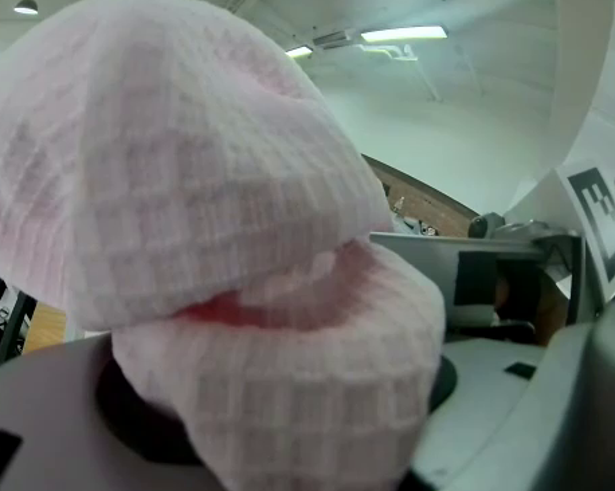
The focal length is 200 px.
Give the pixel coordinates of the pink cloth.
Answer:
[212,281]

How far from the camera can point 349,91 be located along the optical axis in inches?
132.97

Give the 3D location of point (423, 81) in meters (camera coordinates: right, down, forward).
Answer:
(1.743, -2.233, 2.151)

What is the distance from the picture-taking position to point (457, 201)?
97.86 inches

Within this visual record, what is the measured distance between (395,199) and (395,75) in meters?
2.149

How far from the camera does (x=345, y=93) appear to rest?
3446 mm

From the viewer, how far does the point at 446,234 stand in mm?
2619

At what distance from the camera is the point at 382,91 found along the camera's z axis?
294.4 cm

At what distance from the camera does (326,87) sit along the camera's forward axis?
12.257ft

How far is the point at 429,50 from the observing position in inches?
68.13

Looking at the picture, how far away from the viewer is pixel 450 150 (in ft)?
7.973

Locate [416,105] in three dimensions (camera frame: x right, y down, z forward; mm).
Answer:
(1822, -2144, 2608)

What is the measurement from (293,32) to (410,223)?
4105 mm
